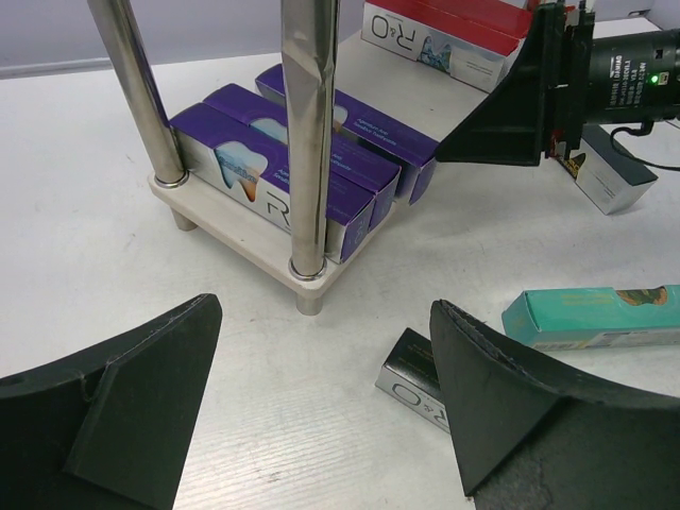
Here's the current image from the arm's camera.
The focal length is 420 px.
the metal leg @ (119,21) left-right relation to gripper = left
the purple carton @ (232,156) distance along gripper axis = 0.190 meters
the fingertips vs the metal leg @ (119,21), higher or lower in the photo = lower
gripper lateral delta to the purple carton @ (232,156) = left: 0.082 meters
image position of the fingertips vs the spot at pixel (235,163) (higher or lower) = lower
